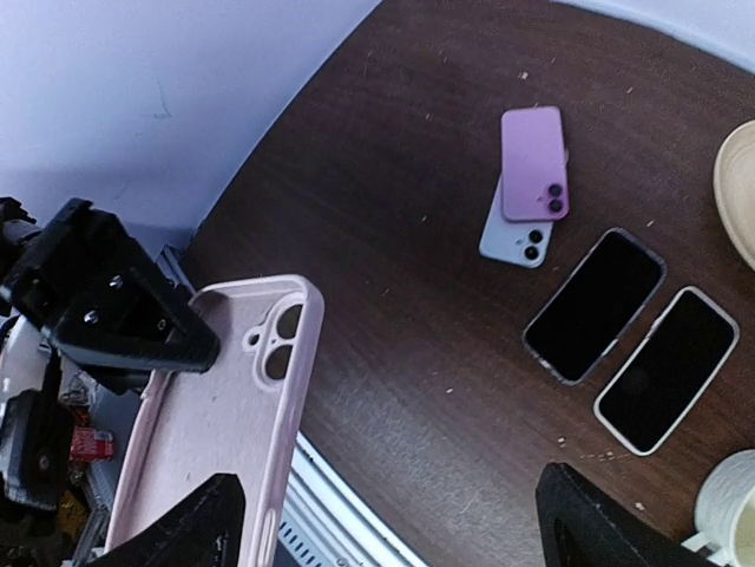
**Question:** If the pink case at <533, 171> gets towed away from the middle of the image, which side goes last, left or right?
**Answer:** left

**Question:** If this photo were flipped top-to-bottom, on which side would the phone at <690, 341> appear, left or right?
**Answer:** right

